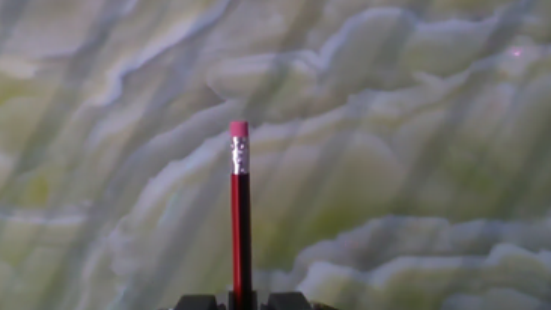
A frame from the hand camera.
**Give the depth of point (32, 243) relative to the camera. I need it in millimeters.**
Depth: 318 millimeters.

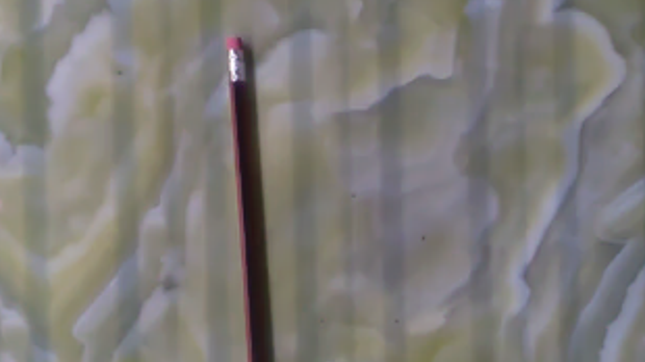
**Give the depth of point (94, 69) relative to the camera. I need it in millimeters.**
Depth: 435 millimeters.

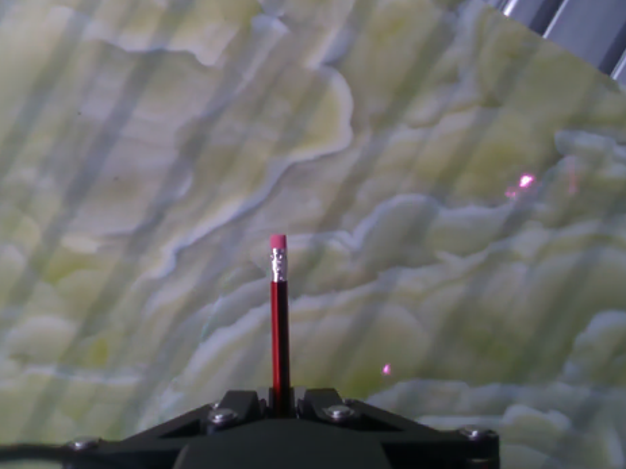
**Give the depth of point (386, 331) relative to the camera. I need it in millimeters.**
Depth: 313 millimeters.

